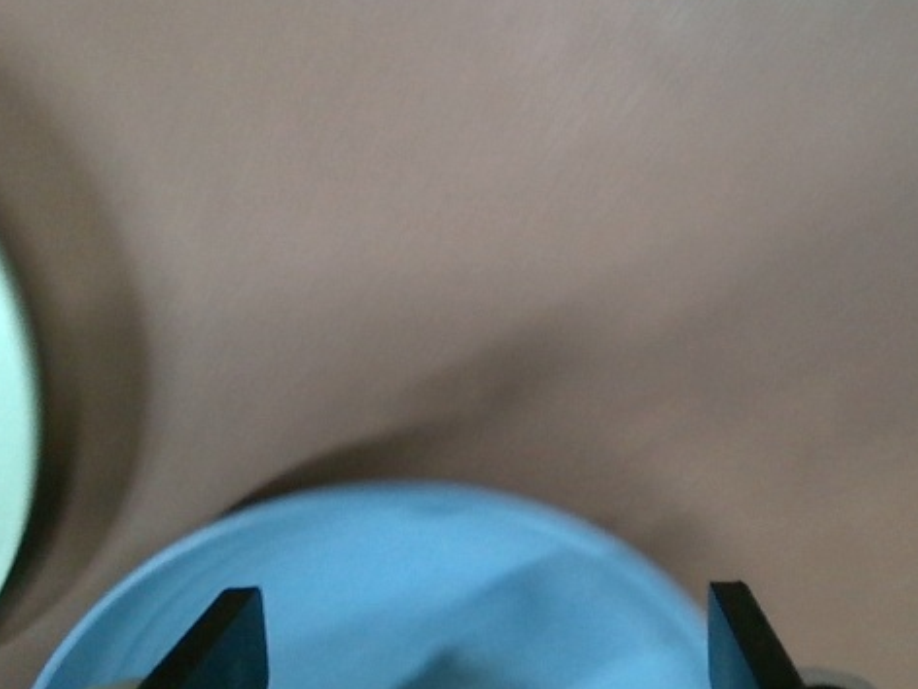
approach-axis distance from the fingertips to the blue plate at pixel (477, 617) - 4.4cm
